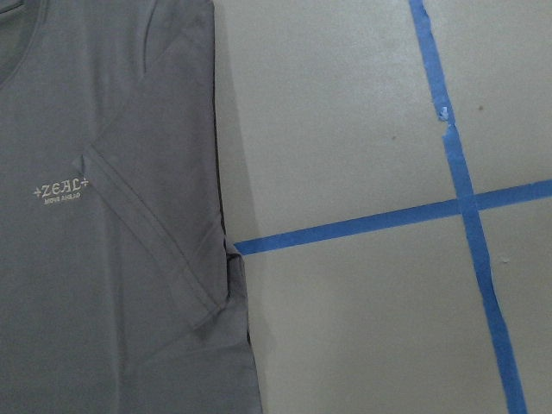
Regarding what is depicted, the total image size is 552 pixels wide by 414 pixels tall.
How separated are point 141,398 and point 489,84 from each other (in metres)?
0.32

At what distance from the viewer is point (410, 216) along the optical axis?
253mm

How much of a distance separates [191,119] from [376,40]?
0.14 meters

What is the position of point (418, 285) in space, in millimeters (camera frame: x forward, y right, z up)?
(248, 88, -50)

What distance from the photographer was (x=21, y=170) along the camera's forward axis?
334 millimetres

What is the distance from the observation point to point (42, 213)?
1.061 feet

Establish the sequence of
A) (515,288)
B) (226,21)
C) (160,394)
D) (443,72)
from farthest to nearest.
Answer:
(226,21), (160,394), (443,72), (515,288)

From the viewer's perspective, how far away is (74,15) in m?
0.34

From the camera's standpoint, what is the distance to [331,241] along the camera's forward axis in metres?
0.26

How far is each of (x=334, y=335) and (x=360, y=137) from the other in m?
0.13

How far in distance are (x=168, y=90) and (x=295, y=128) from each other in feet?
0.35

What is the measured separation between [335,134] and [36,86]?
26.0cm

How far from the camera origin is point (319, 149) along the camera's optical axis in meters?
0.27

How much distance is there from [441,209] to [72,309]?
278mm

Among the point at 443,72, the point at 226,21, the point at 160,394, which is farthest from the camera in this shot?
the point at 226,21

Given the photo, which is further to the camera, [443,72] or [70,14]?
[70,14]

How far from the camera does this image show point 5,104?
0.35 m

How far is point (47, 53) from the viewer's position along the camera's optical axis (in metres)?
0.34

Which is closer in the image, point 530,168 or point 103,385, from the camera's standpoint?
point 530,168

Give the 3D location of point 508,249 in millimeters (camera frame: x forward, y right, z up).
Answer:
(237, 138, -26)

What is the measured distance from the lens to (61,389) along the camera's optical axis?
30.2cm

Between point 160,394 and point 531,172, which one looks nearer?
point 531,172

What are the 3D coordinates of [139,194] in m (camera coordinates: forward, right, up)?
(0.302, -0.104, 0.008)
